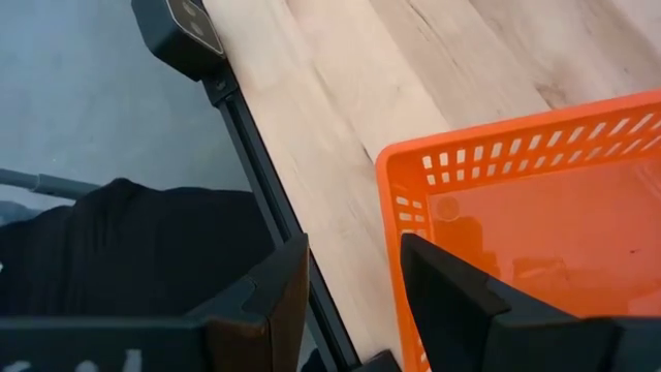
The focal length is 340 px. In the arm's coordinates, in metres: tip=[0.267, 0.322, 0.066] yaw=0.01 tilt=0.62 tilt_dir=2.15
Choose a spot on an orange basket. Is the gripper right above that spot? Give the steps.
Orange basket: pixel (529, 191)
Where the gripper would land: (379, 244)
Offset right in the picture ≈ 0.064 m
Offset up in the picture ≈ 0.026 m
Picture right, in the arm's axes = (cos(yaw), sin(yaw)) = (cos(0.01), sin(0.01)) = (1.000, 0.010)
Picture up, in the arm's axes = (-sin(yaw), cos(yaw)) = (-0.010, 1.000)
Move = offset right × picture right + offset up × picture up = 0.064 × (1.000, 0.010) + 0.026 × (-0.010, 1.000) = (0.064, 0.027) m
Goal = tip + move = (0.267, 0.322) + (0.064, 0.027) = (0.331, 0.349) m
Length of the move = √(0.064² + 0.027²) = 0.069 m
Lined up (within 0.02 m)? 0.069 ≥ 0.02, so no
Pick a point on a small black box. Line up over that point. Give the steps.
Small black box: pixel (178, 31)
Where the gripper would land: (379, 244)
Offset right in the picture ≈ -0.120 m
Offset up in the picture ≈ 0.124 m
Picture right, in the arm's axes = (cos(yaw), sin(yaw)) = (cos(0.01), sin(0.01)) = (1.000, 0.010)
Picture up, in the arm's axes = (-sin(yaw), cos(yaw)) = (-0.010, 1.000)
Move = offset right × picture right + offset up × picture up = -0.120 × (1.000, 0.010) + 0.124 × (-0.010, 1.000) = (-0.121, 0.123) m
Goal = tip + move = (0.267, 0.322) + (-0.121, 0.123) = (0.146, 0.445) m
Length of the move = √((-0.121)² + 0.123²) = 0.173 m
Lined up before the move (within 0.02 m)? 0.173 ≥ 0.02, so no
